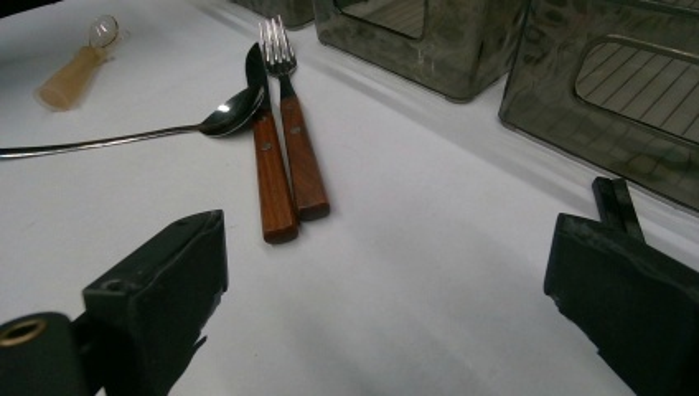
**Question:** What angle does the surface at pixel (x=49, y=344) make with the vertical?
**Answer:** about 62°

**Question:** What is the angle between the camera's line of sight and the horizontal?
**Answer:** about 49°

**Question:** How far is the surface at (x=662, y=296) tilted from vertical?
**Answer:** about 10°

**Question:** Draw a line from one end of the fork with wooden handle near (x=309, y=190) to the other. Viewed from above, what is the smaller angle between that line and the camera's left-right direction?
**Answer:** about 75°

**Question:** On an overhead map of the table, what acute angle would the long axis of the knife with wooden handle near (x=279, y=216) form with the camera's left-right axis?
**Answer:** about 75°

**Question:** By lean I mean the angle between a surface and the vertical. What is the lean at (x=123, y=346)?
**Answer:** about 38°

